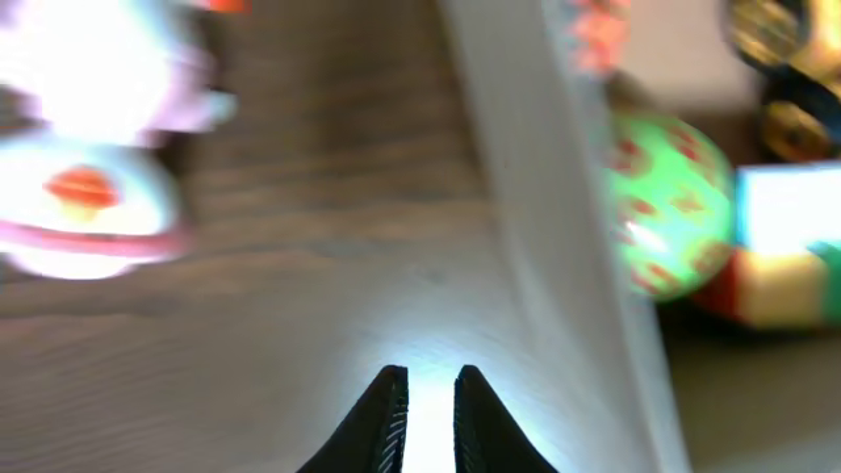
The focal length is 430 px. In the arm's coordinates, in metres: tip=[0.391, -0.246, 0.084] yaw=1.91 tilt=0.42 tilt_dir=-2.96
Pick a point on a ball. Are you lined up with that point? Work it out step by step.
Ball: pixel (664, 197)
Where the gripper would land: (406, 304)
Gap right in the image: about 0.070 m
Gap up in the image: about 0.045 m
Image right, in the arm's axes = (cos(yaw), sin(yaw)) = (cos(1.91), sin(1.91)) = (-0.333, 0.943)
Image up, in the arm's axes = (-sin(yaw), cos(yaw)) = (-0.943, -0.333)
Move = gap right * image right + gap up * image up = 0.070 * (-0.333, 0.943) + 0.045 * (-0.943, -0.333) = (-0.066, 0.051) m
Target = tip + move = (0.391, -0.246) + (-0.066, 0.051) = (0.325, -0.195) m
Distance to move = sqrt((-0.066)^2 + 0.051^2) = 0.083 m
Lined up (within 0.02 m)? 0.083 >= 0.02, so no
